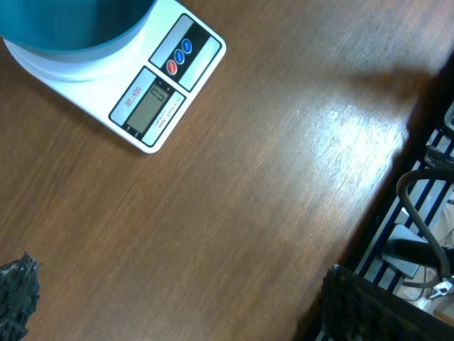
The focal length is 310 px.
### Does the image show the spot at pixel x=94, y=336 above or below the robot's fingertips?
Below.

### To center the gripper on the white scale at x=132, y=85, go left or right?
Left.

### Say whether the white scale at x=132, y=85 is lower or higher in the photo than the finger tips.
Higher.

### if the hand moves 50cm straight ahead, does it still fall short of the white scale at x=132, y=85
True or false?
False.

